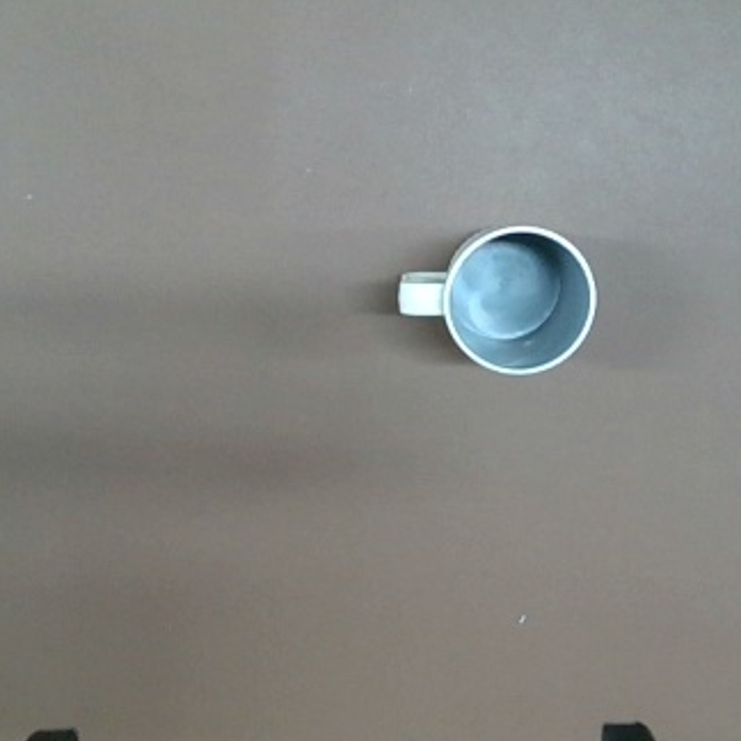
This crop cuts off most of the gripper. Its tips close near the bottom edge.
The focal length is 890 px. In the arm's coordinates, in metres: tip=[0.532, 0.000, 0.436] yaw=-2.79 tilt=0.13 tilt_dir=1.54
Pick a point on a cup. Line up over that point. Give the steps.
Cup: pixel (513, 298)
Going straight down, the gripper lands at: (411, 352)
Offset right in the image ≈ 0.067 m
Offset up in the image ≈ 0.036 m
Image right, in the arm's axes = (cos(yaw), sin(yaw)) = (cos(-2.79), sin(-2.79)) = (-0.939, -0.344)
Image up, in the arm's axes = (-sin(yaw), cos(yaw)) = (0.344, -0.939)
Move = offset right · image right + offset up · image up = 0.067 · (-0.939, -0.344) + 0.036 · (0.344, -0.939) = (-0.051, -0.057) m
Target = tip + move = (0.532, 0.000) + (-0.051, -0.057) = (0.481, -0.057) m
Distance to move = √((-0.051)² + (-0.057)²) = 0.076 m
Lined up before the move (within 0.02 m)? 0.076 ≥ 0.02, so no
